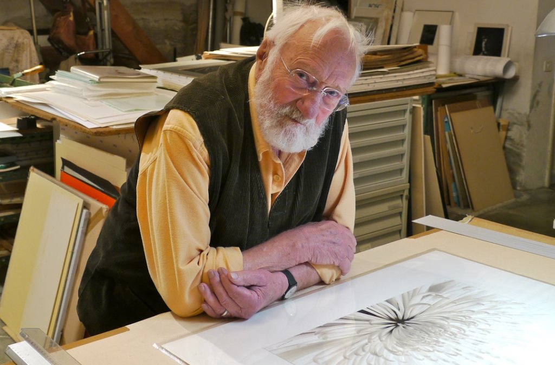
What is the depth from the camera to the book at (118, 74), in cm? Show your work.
Edges: (71, 73), (150, 74)
Real size across the view ≈ 31.5 cm
Apparent size = √((150 − 71)² + (74 − 73)²) = 79 px
Focal length ≈ 600 px
Distance from the camera = focal length × real size ÷ apparent size = 600 × 31.5 ÷ 79 = 239.2 cm
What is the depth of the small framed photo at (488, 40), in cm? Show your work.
Edges: (472, 40), (509, 40)
Real size across the view ≈ 29.2 cm
Apparent size = 509 − 472 = 37 px
Distance from the camera = focal length × real size ÷ apparent size = 600 × 29.2 ÷ 37 = 473.5 cm
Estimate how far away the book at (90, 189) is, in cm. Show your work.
Edges: (60, 175), (113, 204)
Real size across the view ≈ 24.8 cm
Apparent size = √((113 − 60)² + (204 − 175)²) = 60 px
Distance from the camera = focal length × real size ÷ apparent size = 600 × 24.8 ÷ 60 = 248.0 cm
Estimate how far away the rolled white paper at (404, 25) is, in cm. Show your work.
Edges: (407, 11), (402, 44)
Real size across the view ≈ 29.5 cm
Apparent size = √((407 − 402)² + (44 − 11)²) = 33 px
Distance from the camera = focal length × real size ÷ apparent size = 600 × 29.5 ÷ 33 = 536.4 cm
